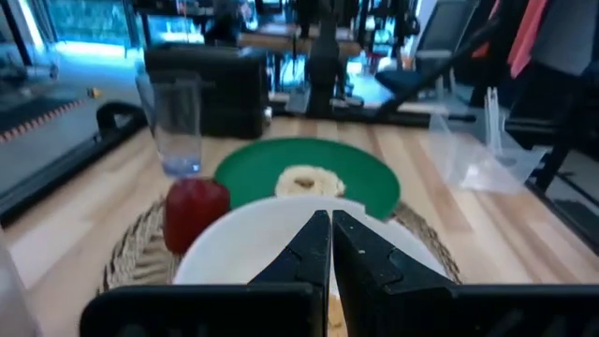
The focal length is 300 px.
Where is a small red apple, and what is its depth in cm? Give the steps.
Location: (198, 197)
Opposite edges: (164, 232), (217, 182)
Apparent size = √((217 - 164)² + (232 - 182)²) = 73 px
True size ≈ 7.3 cm
Distance = focal length · true size / apparent size = 300 · 7.3 / 73 = 30.0 cm
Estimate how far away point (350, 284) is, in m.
0.080
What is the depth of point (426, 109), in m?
0.779
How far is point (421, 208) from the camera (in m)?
0.448
